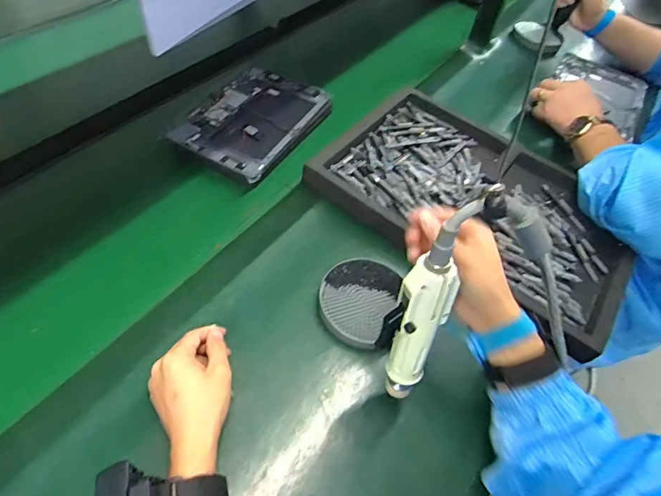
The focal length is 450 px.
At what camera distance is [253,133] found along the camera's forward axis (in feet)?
2.262

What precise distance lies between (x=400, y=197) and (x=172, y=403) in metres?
0.399

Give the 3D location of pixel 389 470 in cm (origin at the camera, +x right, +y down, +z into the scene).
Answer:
(5.5, 21.2, 42.7)

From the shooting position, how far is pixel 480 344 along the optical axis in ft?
1.388

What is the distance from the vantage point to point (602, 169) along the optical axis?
0.620 meters

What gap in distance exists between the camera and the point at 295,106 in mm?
742

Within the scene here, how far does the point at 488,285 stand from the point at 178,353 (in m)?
0.290

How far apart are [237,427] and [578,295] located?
0.445 m

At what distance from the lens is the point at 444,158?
0.700 metres

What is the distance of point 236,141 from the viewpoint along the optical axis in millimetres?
669

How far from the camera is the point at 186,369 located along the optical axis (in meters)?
0.399

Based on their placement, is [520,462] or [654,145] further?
[654,145]

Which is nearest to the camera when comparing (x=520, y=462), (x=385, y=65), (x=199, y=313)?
(x=520, y=462)

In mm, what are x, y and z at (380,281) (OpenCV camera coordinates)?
(61, 41, 549)

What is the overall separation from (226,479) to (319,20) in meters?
1.860

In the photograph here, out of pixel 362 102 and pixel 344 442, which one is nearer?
pixel 344 442

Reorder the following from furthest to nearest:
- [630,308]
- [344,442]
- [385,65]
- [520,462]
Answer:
[385,65]
[630,308]
[344,442]
[520,462]

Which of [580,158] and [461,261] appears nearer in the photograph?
[461,261]

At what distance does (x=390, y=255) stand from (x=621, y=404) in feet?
3.719

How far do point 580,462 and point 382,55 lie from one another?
3.015 feet

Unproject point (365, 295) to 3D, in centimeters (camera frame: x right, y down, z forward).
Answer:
(4.1, 5.8, 54.3)

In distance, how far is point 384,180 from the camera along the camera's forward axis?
0.642 m

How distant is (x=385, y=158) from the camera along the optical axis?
26.45 inches
